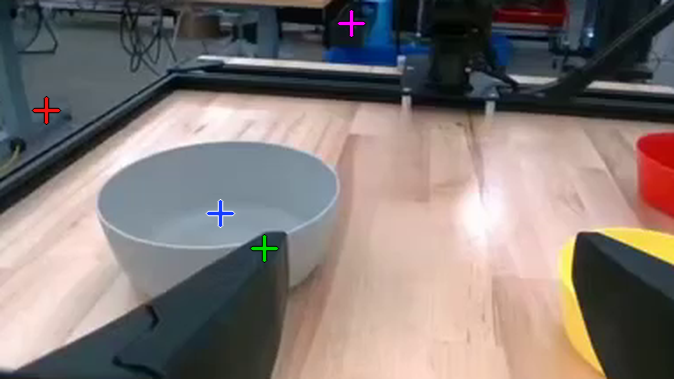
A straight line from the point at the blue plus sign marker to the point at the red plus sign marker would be 2.95 m long.
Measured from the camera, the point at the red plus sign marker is 3.03 m away.
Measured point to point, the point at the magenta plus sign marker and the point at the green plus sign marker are 2.40 m apart.
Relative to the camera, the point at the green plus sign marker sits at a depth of 0.10 m.
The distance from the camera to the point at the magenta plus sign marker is 2.39 m.
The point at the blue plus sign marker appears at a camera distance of 0.46 m.
